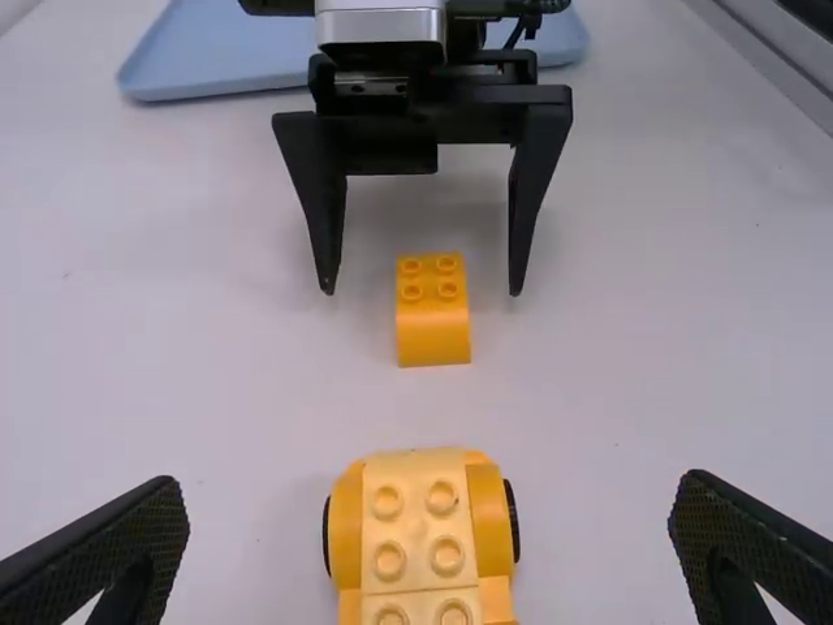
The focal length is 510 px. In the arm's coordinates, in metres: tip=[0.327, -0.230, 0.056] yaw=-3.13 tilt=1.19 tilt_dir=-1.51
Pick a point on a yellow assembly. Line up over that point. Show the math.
Yellow assembly: at (421, 521)
Spot straight below the gripper: (454, 578)
Offset right in the picture ≈ -0.009 m
Offset up in the picture ≈ 0.015 m
Picture right, in the arm's axes = (cos(yaw), sin(yaw)) = (cos(-3.13), sin(-3.13)) = (-1.000, -0.012)
Picture up, in the arm's axes = (-sin(yaw), cos(yaw)) = (0.012, -1.000)
Move = offset right × picture right + offset up × picture up = -0.009 × (-1.000, -0.012) + 0.015 × (0.012, -1.000) = (0.009, -0.015) m
New position = tip + move = (0.327, -0.230) + (0.009, -0.015) = (0.336, -0.245) m
Distance to move = √(0.009² + (-0.015)²) = 0.017 m
Lined up before the move (within 0.02 m)? 0.017 < 0.02, so yes
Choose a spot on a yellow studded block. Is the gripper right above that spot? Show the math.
Yellow studded block: at (432, 298)
Spot straight below the gripper: (454, 578)
Offset right in the picture ≈ -0.006 m
Offset up in the picture ≈ 0.115 m
Picture right, in the arm's axes = (cos(yaw), sin(yaw)) = (cos(-3.13), sin(-3.13)) = (-1.000, -0.012)
Picture up, in the arm's axes = (-sin(yaw), cos(yaw)) = (0.012, -1.000)
Move = offset right × picture right + offset up × picture up = -0.006 × (-1.000, -0.012) + 0.115 × (0.012, -1.000) = (0.007, -0.115) m
New position = tip + move = (0.327, -0.230) + (0.007, -0.115) = (0.334, -0.345) m
Distance to move = √(0.007² + (-0.115)²) = 0.115 m
Lined up (within 0.02 m)? 0.115 ≥ 0.02, so no
